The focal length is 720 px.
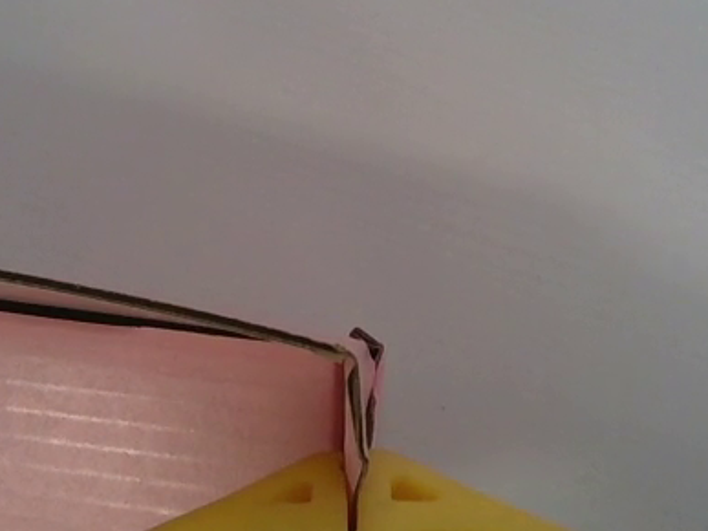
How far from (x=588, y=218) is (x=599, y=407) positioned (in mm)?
57

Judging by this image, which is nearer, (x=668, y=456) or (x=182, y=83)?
(x=668, y=456)

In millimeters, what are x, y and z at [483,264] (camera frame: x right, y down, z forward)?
(40, -1, 219)

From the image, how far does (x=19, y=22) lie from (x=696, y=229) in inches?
9.49

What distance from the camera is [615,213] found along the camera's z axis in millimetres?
223

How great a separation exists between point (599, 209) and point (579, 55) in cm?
5.7

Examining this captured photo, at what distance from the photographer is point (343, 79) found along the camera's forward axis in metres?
0.24

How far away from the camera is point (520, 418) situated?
20.6cm

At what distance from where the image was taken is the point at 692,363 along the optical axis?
0.21 metres

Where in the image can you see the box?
(30, 400)

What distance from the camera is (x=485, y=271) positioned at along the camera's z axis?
0.717ft

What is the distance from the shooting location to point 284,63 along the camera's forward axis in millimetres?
242

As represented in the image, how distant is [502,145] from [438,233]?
37mm

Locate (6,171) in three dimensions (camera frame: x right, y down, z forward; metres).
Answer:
(-0.115, -0.031, 0.232)

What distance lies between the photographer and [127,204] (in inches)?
8.96

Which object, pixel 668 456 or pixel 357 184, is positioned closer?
pixel 668 456

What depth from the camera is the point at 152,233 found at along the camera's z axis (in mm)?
224
